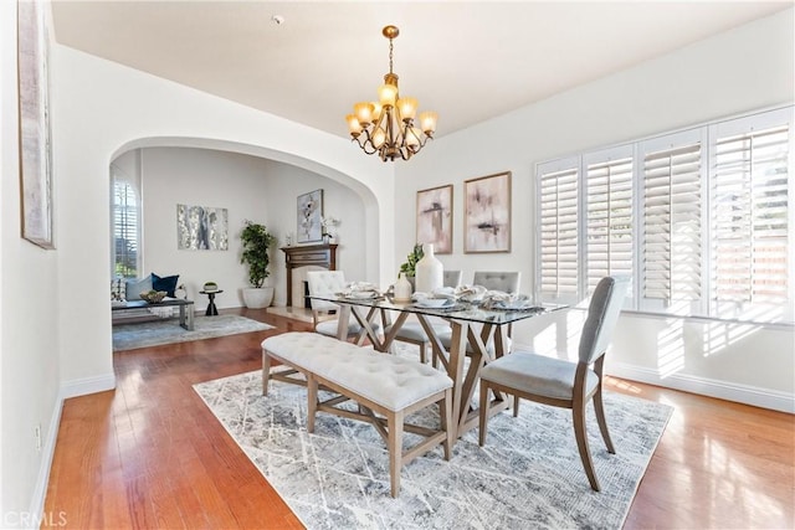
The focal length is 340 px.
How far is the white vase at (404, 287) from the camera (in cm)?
244.1
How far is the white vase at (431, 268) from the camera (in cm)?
243.0
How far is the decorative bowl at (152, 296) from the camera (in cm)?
488.3
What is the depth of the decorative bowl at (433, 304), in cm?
209.5
